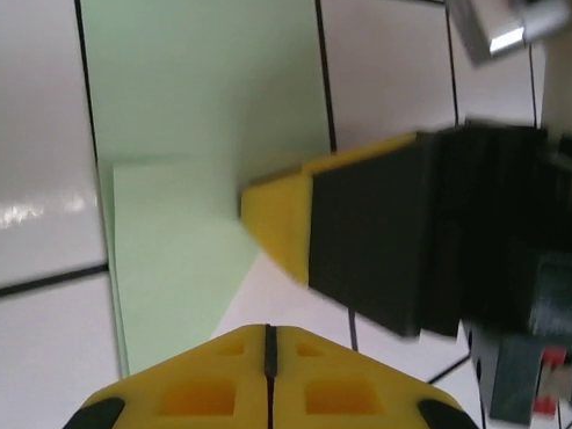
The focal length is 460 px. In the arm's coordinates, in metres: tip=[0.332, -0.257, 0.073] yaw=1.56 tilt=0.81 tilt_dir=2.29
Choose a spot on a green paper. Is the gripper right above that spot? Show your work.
Green paper: pixel (198, 11)
Spot straight below the gripper: (139, 294)
Error right in the image: about 0.019 m
Error up in the image: about 0.097 m
Image right, in the arm's axes = (cos(yaw), sin(yaw)) = (cos(1.56), sin(1.56)) = (0.011, 1.000)
Image up, in the arm's axes = (-sin(yaw), cos(yaw)) = (-1.000, 0.011)
Move = error right * image right + error up * image up = 0.019 * (0.011, 1.000) + 0.097 * (-1.000, 0.011) = (-0.097, 0.020) m
Goal = tip + move = (0.332, -0.257) + (-0.097, 0.020) = (0.235, -0.237) m
Distance to move = sqrt((-0.097)^2 + 0.020^2) = 0.099 m
Lined up (within 0.02 m)? 0.099 >= 0.02, so no
